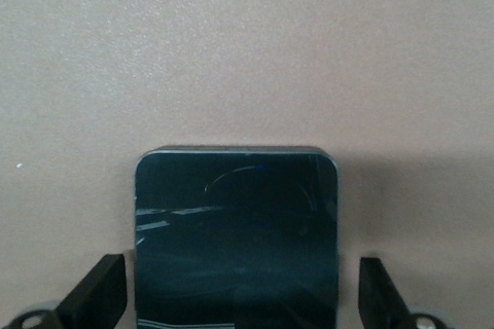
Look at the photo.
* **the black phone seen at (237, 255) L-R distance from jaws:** 2 millimetres left
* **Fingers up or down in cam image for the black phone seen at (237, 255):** Up
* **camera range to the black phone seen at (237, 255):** 141 millimetres
